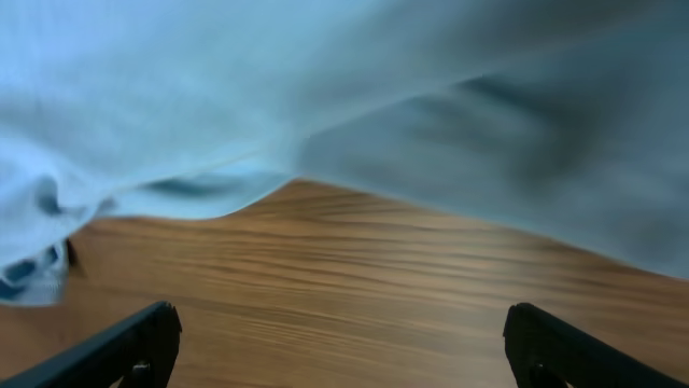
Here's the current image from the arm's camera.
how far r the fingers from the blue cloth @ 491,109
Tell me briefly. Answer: Looks like 8.3 cm.
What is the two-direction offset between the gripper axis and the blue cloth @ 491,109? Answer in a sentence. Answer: The gripper should go 5.0 cm right and 4.8 cm up.
